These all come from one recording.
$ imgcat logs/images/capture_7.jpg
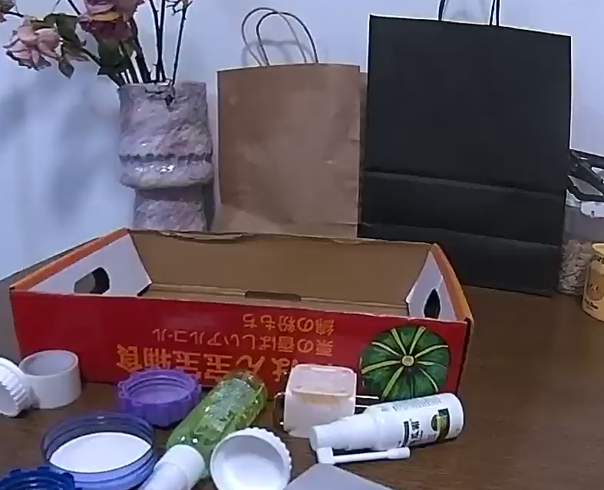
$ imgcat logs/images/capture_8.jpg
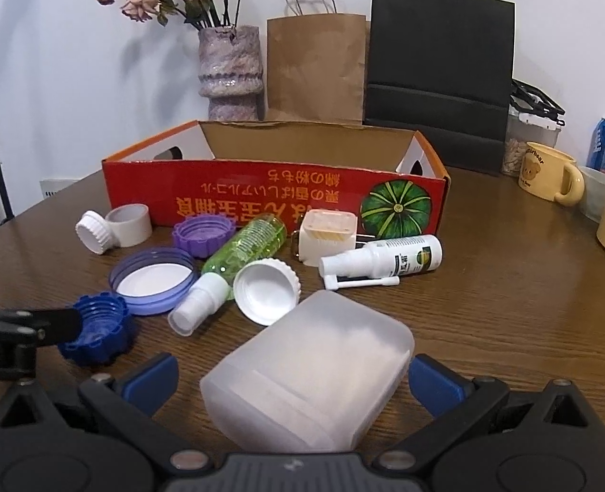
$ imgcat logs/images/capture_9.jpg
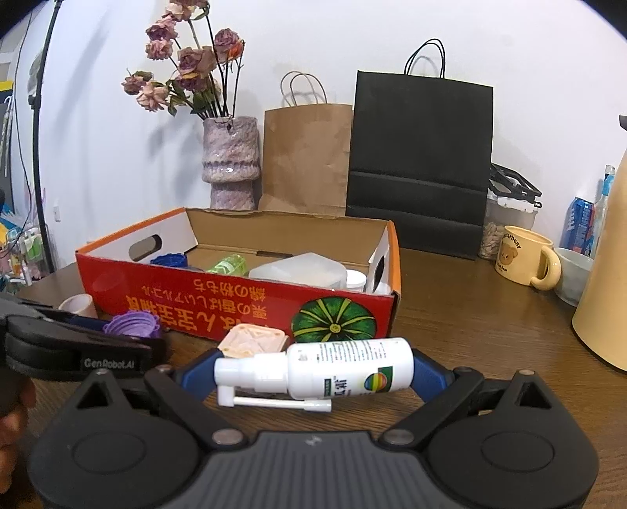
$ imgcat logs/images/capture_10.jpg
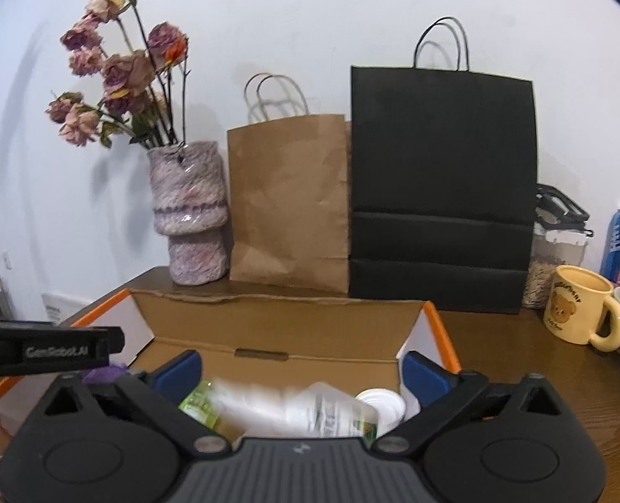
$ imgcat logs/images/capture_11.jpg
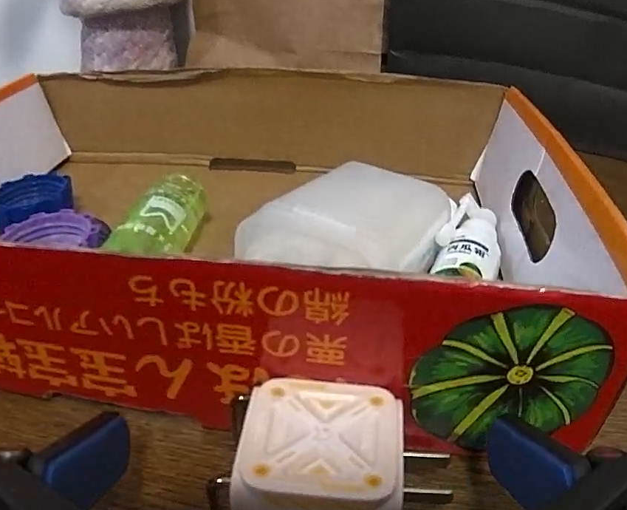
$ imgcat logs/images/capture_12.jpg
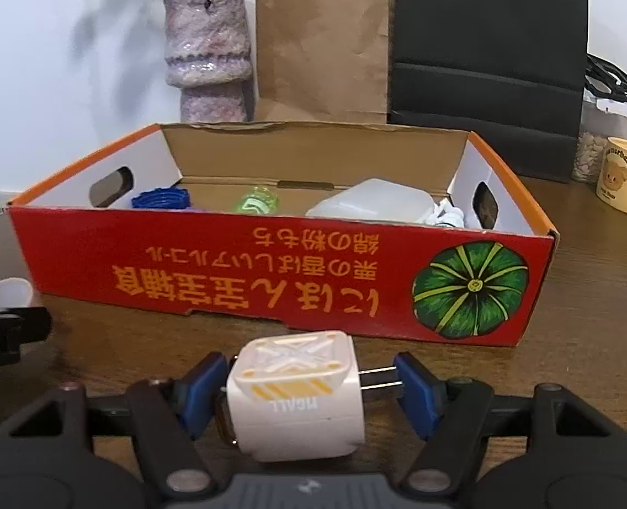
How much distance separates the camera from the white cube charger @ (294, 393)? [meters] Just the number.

0.113

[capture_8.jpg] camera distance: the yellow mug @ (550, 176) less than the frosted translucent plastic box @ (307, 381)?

no

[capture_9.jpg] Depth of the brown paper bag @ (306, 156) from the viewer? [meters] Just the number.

0.566

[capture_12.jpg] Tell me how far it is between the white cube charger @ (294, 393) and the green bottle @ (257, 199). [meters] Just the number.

0.221

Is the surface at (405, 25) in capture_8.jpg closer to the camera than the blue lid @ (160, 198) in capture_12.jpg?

no

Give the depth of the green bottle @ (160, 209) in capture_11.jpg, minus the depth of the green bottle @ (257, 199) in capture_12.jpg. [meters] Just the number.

-0.067

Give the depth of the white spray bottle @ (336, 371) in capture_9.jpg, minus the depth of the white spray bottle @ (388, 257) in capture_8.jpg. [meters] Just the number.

-0.134

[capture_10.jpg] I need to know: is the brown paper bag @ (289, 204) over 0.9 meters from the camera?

no

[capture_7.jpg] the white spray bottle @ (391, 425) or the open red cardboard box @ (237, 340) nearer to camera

white spray bottle

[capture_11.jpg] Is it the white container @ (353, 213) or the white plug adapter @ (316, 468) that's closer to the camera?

white plug adapter

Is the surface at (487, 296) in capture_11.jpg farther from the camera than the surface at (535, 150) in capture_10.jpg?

no

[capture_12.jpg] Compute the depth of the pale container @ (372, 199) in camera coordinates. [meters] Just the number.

0.273

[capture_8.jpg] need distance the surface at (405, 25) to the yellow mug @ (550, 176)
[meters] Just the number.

0.350

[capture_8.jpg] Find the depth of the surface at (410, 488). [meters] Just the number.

0.045

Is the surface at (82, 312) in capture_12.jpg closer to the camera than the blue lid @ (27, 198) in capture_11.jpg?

yes

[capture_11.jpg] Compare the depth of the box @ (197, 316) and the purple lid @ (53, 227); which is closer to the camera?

box

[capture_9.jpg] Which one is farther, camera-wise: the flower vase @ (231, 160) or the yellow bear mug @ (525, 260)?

flower vase

